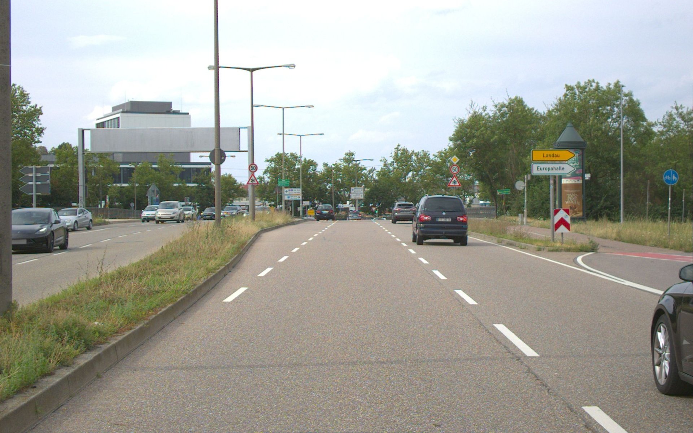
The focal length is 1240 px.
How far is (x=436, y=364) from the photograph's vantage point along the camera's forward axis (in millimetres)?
11317

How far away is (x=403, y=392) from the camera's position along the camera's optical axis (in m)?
9.70

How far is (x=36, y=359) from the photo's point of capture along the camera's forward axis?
332 inches

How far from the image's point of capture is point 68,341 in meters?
9.62

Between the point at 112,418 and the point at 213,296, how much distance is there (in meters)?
10.2

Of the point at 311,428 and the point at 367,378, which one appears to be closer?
the point at 311,428

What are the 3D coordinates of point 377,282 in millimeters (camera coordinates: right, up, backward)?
(595, -1257, -22152)

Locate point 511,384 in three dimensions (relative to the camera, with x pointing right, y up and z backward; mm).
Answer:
(1373, -1399, -10111)

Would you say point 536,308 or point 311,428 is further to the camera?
point 536,308

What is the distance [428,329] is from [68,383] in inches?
241

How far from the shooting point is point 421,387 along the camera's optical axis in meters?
9.93

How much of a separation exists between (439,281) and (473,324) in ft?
25.3

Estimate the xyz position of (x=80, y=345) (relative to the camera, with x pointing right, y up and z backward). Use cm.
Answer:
(-215, -108, -1008)

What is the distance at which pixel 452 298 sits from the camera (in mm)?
18839

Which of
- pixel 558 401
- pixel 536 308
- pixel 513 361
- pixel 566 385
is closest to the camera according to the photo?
pixel 558 401

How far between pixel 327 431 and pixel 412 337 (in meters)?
5.45

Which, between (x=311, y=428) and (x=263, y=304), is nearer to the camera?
(x=311, y=428)

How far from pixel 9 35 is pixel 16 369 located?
9.97 ft

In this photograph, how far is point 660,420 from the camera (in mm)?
8463

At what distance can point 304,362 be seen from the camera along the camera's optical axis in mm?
11431

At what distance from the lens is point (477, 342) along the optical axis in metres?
13.1

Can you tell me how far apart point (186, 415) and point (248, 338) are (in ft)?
15.0

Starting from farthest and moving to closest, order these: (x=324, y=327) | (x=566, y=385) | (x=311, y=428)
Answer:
(x=324, y=327) > (x=566, y=385) > (x=311, y=428)
